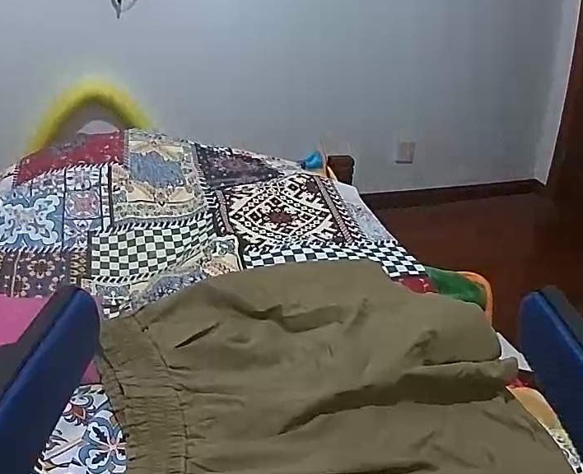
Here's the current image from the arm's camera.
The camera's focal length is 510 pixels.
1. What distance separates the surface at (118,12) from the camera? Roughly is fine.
1.49 meters.
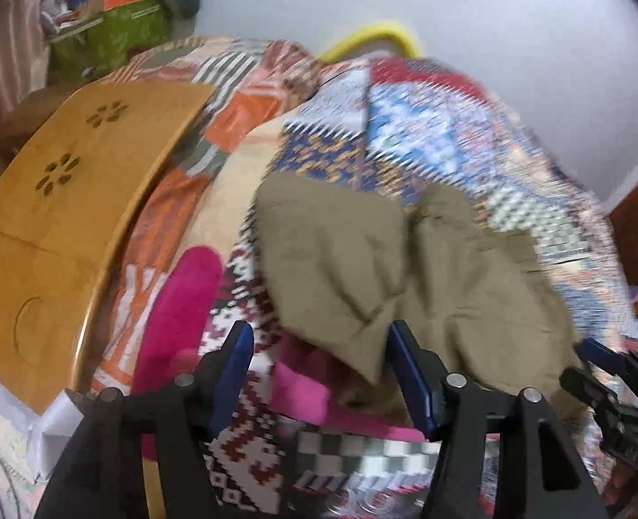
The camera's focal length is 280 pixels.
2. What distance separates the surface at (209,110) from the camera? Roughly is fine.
0.44 meters.
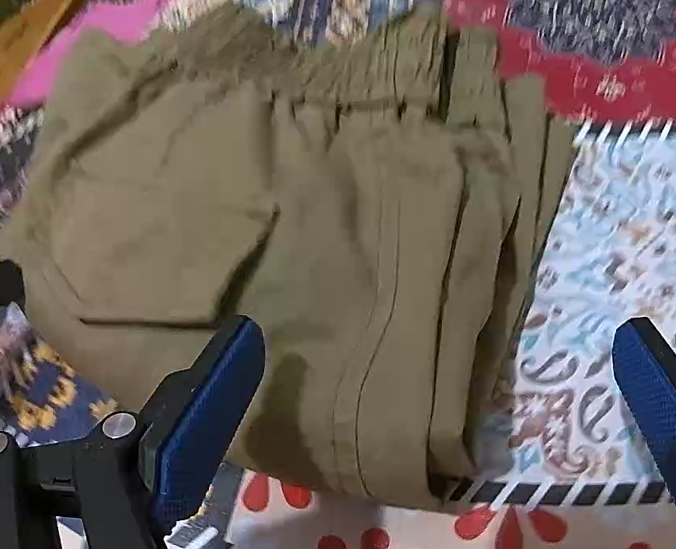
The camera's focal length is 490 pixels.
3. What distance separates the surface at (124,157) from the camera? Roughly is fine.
0.19 meters.
